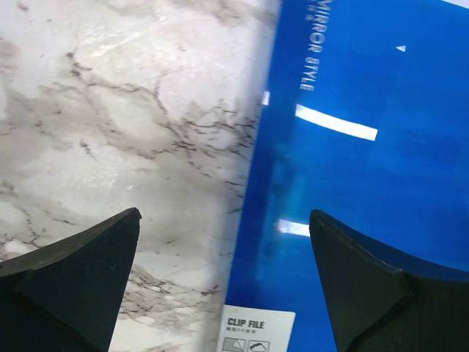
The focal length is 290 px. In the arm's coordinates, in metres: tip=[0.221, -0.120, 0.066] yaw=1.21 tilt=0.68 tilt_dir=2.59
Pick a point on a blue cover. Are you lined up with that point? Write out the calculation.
Blue cover: pixel (382, 66)
Where the gripper would land if lowered straight down: (215, 190)
Error right in the picture ≈ 0.115 m
Error up in the picture ≈ 0.085 m
Picture right, in the arm's axes = (cos(yaw), sin(yaw)) = (cos(1.21), sin(1.21)) = (0.353, 0.936)
Picture up, in the arm's axes = (-sin(yaw), cos(yaw)) = (-0.936, 0.353)
Move = error right · picture right + error up · picture up = 0.115 · (0.353, 0.936) + 0.085 · (-0.936, 0.353) = (-0.039, 0.138) m
New position = tip + move = (0.221, -0.120) + (-0.039, 0.138) = (0.182, 0.018) m
Length of the move = √((-0.039)² + 0.138²) = 0.143 m
Lined up (within 0.02 m)? 0.143 ≥ 0.02, so no
